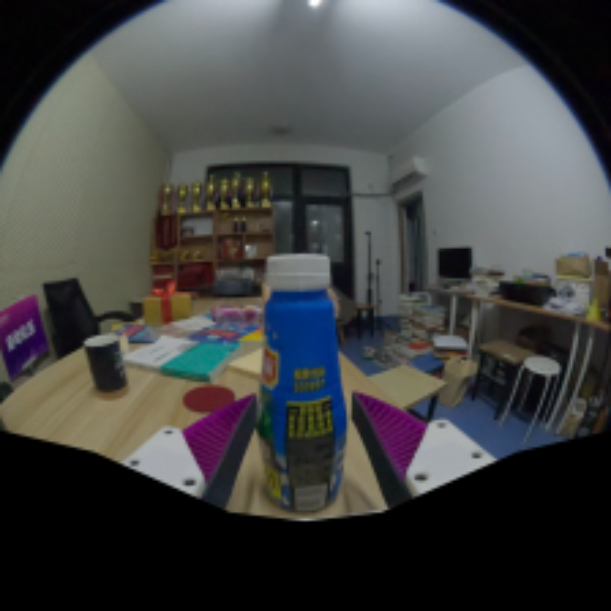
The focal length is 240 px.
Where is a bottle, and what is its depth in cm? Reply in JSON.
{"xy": [301, 421], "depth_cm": 11.7}
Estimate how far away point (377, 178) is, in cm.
363.2
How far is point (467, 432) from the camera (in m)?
1.063
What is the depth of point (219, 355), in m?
0.488
